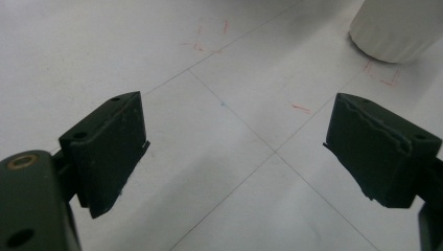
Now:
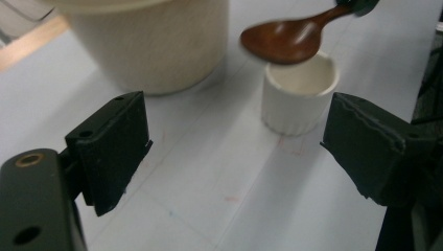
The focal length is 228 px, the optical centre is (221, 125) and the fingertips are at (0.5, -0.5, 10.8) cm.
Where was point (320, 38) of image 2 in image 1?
out of view
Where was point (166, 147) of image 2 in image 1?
[226, 39]
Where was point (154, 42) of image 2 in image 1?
out of view
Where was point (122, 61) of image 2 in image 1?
out of view
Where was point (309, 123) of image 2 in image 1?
[420, 47]
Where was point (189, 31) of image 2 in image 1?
out of view
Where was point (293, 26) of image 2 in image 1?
out of view
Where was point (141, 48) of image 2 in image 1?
out of view
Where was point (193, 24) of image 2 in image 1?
out of view
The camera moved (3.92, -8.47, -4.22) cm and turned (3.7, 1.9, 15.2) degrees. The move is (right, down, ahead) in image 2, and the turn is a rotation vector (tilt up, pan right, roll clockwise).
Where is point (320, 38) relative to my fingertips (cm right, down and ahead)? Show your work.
Same point in image 1: out of view, so can't triangulate
Depth ≈ 16.7 cm
Right of the camera = (x − centre x) × depth ÷ focal length = (320 − 221) × 16.7 ÷ 228 = 7.3 cm
Down from the camera = (y − centre y) × depth ÷ focal length = (38 − 125) × 16.7 ÷ 228 = -6.4 cm
Offset = (right, down, depth) − fingertips = (7.3, -6.4, 16.7) − (0.5, -0.5, 10.8) = (6.8, -5.9, 5.9) cm
If I closed now, would that point be between the fingertips? no
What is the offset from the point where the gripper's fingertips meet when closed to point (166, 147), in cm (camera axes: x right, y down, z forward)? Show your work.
Same point in image 1: (226, 39)
Lens distortion: small
With the camera's turn undone = (226, 39) rotated by (-3.7, -1.9, -15.2) degrees = (198, 58)
Parallax in y = 58 − 147 = -89 px
Pixels from centre = 58 − 125 = -67 px
Depth = (focal length × move down − pixels from centre × move ahead) ÷ parallax = (228 × (-8.47) − (-67) × (-4.22)) ÷ (-89) = (-1931.16 − 282.74) ÷ (-89) = -2213.9 ÷ (-89) = 24.9 cm
Right of the camera = (x − centre x) × depth ÷ focal length = (166 − 221) × 24.9 ÷ 228 = -6.0 cm
Down from the camera = (y − centre y) × depth ÷ focal length = (147 − 125) × 24.9 ÷ 228 = 2.4 cm
Offset = (right, down, depth) − fingertips = (-6.0, 2.4, 24.9) − (0.5, -0.5, 10.8) = (-6.5, 2.9, 14.1) cm
If I closed now, would that point be between the fingertips? no
